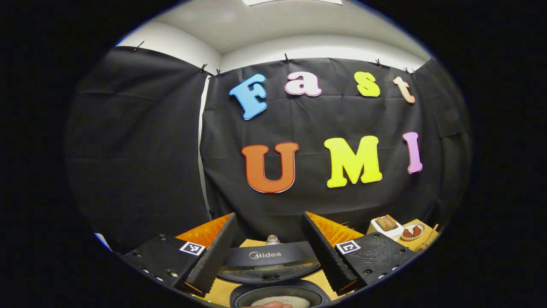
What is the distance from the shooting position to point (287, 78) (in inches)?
28.61

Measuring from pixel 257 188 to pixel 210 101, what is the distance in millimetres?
720

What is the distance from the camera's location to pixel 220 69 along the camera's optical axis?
0.90 metres

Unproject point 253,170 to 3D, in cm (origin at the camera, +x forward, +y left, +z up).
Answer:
(71.4, 10.3, -9.2)

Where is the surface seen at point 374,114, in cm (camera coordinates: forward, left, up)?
(59.3, -59.1, 27.1)

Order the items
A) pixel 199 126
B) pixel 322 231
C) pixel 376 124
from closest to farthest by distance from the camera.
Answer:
1. pixel 322 231
2. pixel 376 124
3. pixel 199 126

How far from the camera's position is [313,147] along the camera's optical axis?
0.67 meters

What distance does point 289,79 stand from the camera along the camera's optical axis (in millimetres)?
725

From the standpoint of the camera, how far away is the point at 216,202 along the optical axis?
764 mm

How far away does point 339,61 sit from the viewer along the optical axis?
0.63m

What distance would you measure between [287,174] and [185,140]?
622 mm

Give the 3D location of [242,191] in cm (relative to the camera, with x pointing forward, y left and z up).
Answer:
(71.7, 17.1, -22.5)

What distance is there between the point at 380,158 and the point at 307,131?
449 mm

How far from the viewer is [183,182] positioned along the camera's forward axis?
635 mm

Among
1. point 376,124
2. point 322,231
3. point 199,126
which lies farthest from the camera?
point 199,126

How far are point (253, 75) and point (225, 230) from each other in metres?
0.98

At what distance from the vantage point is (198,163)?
2.488ft

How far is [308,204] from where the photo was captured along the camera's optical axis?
0.65m

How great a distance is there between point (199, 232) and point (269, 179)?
622 millimetres

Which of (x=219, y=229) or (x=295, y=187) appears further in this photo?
(x=295, y=187)

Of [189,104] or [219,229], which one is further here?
[189,104]

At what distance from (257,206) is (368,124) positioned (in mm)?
807
